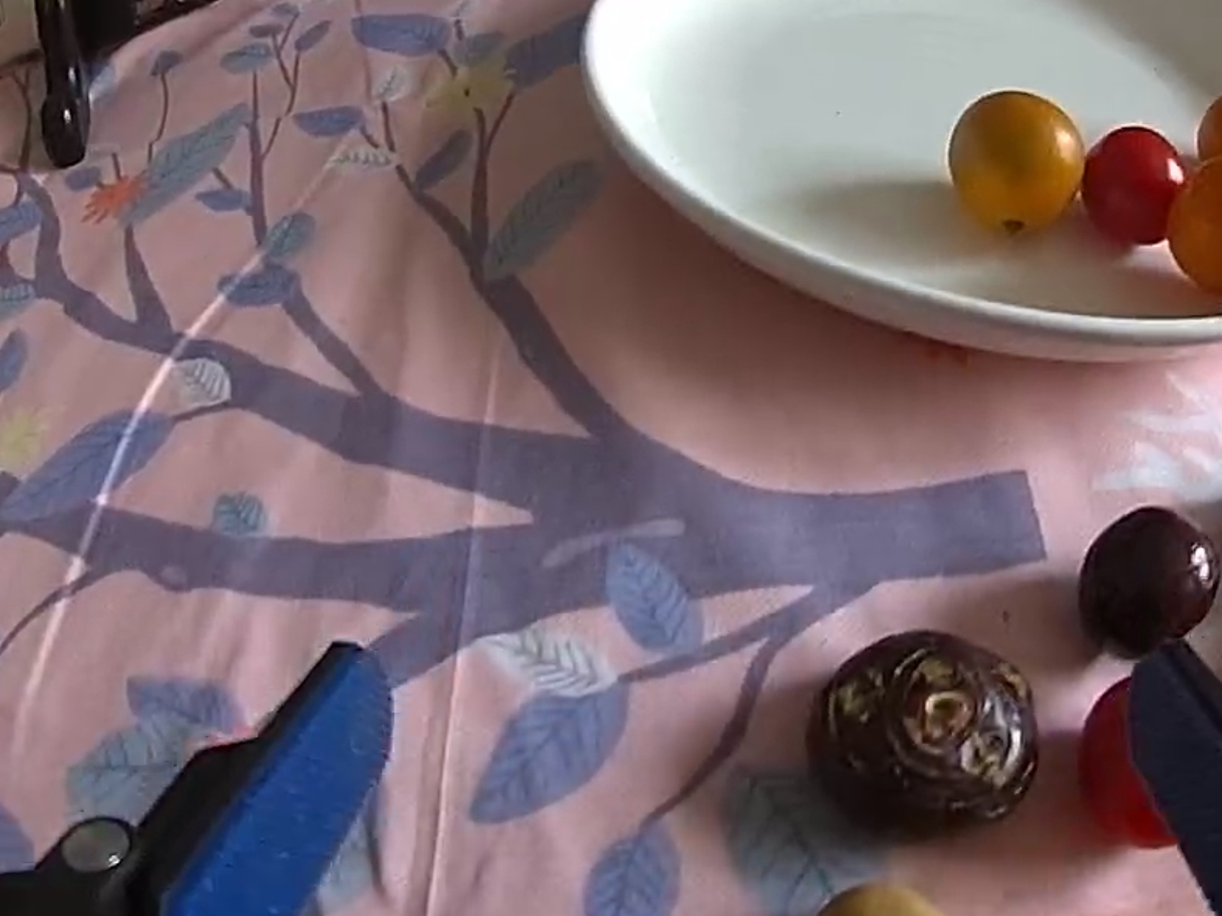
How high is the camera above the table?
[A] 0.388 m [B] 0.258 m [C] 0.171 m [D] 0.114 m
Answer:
[C] 0.171 m
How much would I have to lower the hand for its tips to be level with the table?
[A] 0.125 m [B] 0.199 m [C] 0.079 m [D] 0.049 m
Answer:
[D] 0.049 m
